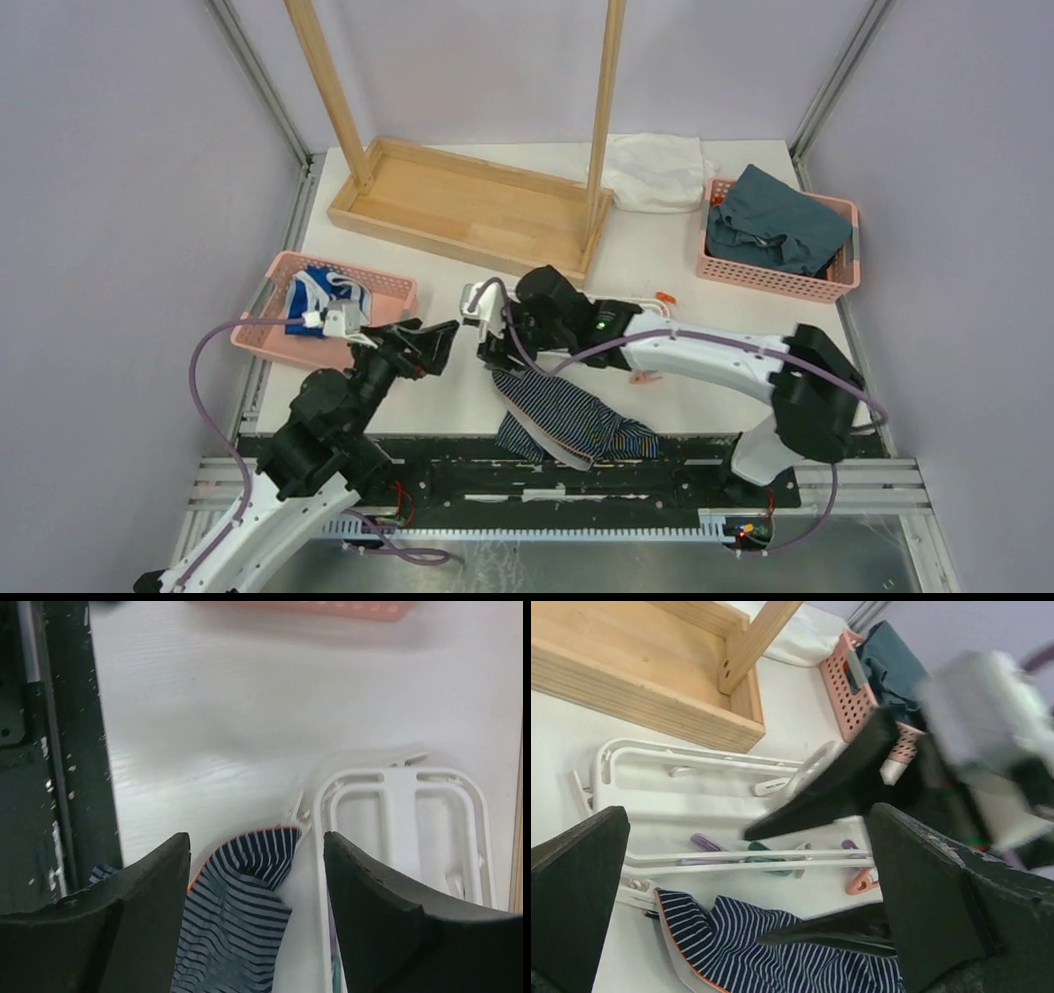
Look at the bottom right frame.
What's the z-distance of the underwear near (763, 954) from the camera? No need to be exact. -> about 36 cm
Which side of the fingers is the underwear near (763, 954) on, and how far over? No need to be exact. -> 1 cm to the right
